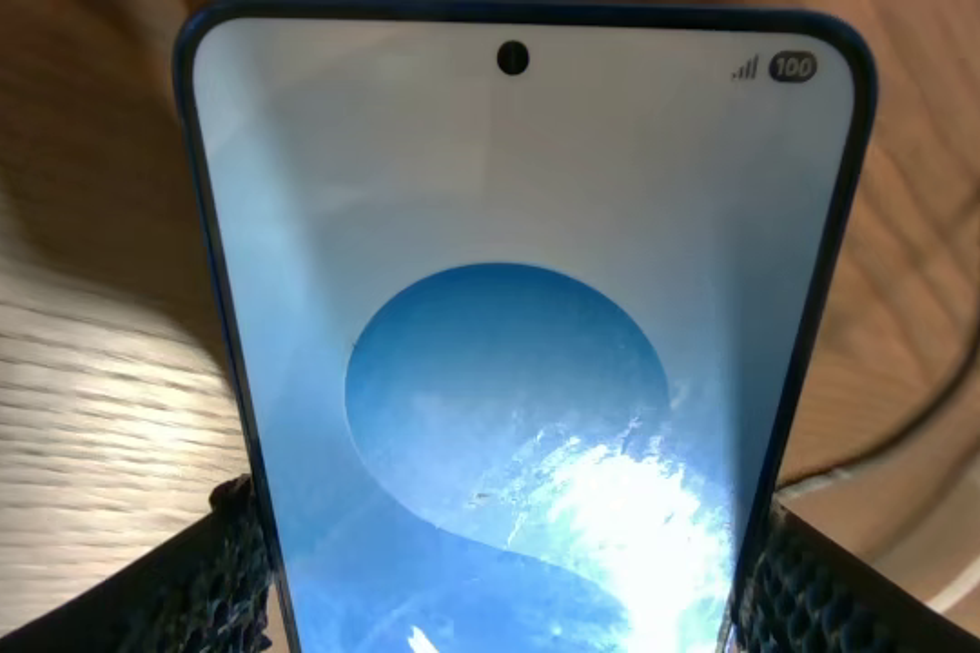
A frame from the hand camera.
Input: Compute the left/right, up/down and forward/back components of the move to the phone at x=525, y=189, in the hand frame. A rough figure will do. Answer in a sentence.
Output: Go 0 inches to the right, 2 inches up and 0 inches back.
